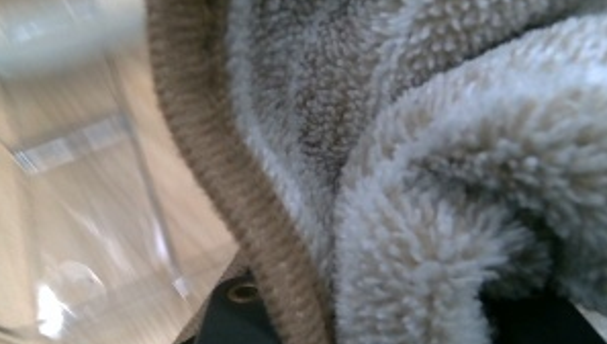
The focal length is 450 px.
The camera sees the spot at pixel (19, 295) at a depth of 5.6 inches.
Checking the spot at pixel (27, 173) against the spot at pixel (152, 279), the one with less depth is the spot at pixel (152, 279).
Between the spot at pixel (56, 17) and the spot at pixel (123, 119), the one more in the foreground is the spot at pixel (123, 119).
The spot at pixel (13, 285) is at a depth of 5.6 inches.
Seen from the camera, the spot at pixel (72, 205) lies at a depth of 6.2 inches.
